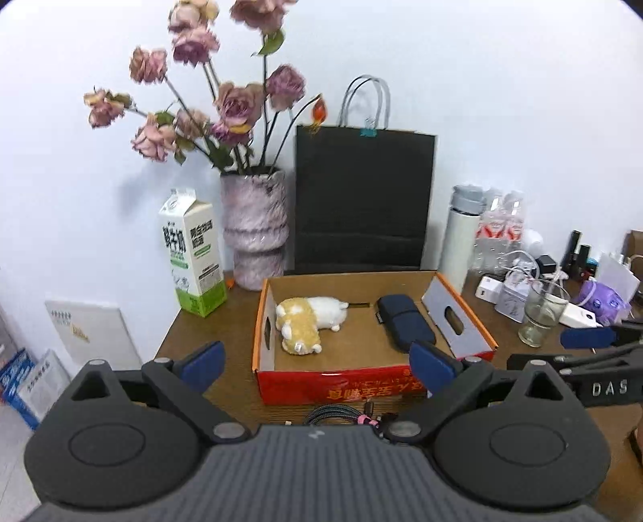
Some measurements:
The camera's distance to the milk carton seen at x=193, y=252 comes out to 0.47 meters.
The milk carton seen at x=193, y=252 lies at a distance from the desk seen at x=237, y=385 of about 0.23 meters.
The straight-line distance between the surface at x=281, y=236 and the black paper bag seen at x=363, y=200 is 0.17 meters.
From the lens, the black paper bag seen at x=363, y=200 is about 0.54 meters away.
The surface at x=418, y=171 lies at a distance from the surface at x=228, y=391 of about 0.48 meters.
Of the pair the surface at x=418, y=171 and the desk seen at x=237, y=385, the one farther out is the surface at x=418, y=171.
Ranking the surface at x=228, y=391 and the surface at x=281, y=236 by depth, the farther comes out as the surface at x=281, y=236.
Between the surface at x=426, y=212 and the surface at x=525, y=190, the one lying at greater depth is the surface at x=525, y=190.
